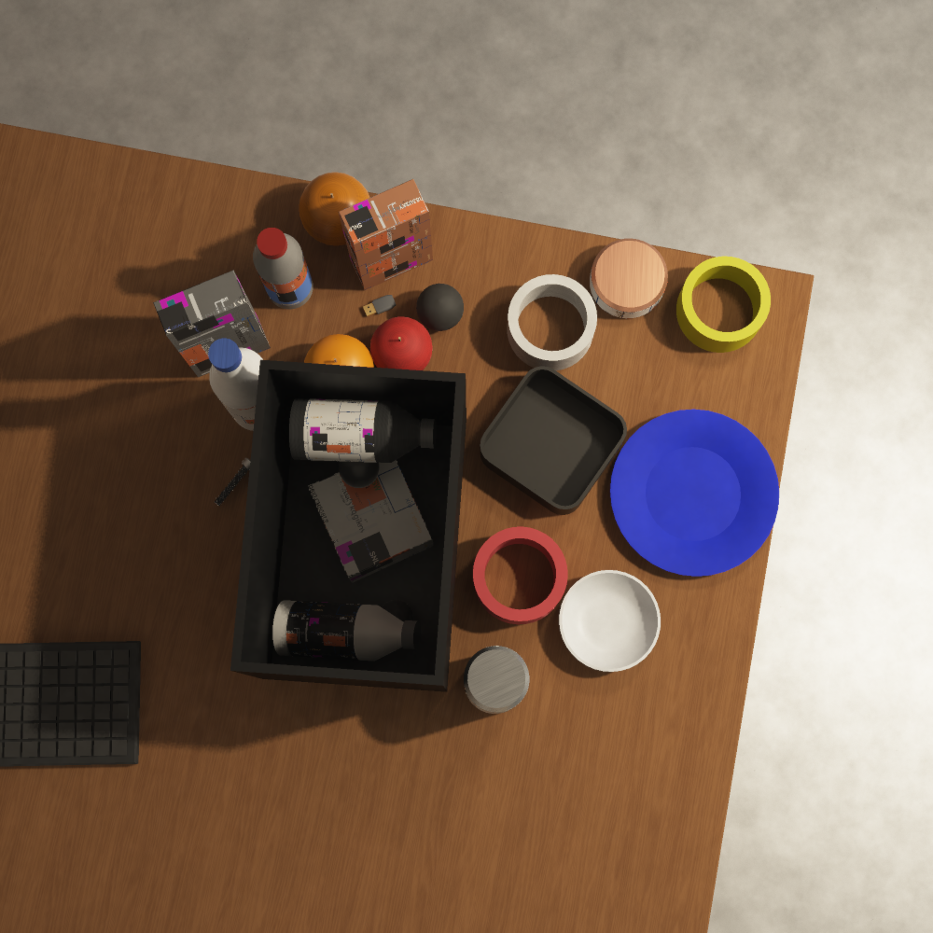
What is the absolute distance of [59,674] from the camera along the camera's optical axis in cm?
161.5

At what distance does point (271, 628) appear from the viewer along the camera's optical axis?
1610 millimetres

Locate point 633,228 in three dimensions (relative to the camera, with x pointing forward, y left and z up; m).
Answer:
(2.466, -0.273, 0.390)

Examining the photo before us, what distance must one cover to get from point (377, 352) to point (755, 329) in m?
0.413

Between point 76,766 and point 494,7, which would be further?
point 494,7

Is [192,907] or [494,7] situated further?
[494,7]

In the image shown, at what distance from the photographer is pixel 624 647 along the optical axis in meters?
1.626

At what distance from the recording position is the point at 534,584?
164.4cm

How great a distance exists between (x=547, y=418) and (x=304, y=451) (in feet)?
0.967

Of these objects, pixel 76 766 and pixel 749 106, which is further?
pixel 749 106

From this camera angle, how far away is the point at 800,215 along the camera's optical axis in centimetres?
246.9

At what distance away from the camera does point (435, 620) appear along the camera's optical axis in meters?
1.635

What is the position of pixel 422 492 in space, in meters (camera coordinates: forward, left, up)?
(1.659, 0.049, -0.028)

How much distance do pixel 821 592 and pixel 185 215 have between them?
119.0cm

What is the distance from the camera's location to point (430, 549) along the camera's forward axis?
1.648m

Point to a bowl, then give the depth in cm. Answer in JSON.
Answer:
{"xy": [609, 620], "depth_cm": 163.3}

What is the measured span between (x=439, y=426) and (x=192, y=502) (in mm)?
285

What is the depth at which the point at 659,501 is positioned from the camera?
65.18 inches

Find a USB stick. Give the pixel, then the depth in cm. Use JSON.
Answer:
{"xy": [380, 305], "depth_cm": 169.2}
